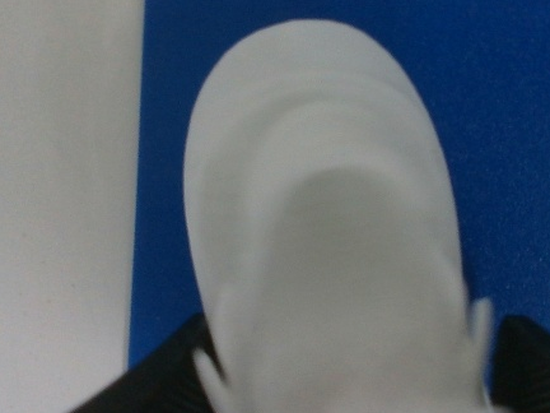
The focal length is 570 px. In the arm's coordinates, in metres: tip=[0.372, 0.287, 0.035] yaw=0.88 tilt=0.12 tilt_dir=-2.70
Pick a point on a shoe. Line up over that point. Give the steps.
Shoe: pixel (325, 233)
Spot straight below the gripper: (357, 352)
Error right in the picture ≈ -0.008 m
Error up in the picture ≈ 0.023 m
Picture right, in the arm's axes = (cos(yaw), sin(yaw)) = (cos(0.88), sin(0.88)) = (0.637, 0.771)
Picture up, in the arm's axes = (-sin(yaw), cos(yaw)) = (-0.771, 0.637)
Move = error right × picture right + error up × picture up = -0.008 × (0.637, 0.771) + 0.023 × (-0.771, 0.637) = (-0.023, 0.008) m
Target = tip + move = (0.372, 0.287) + (-0.023, 0.008) = (0.349, 0.295) m
Distance to move = √((-0.023)² + 0.008²) = 0.024 m
Lined up before moving (within 0.02 m)? 0.024 ≥ 0.02, so no
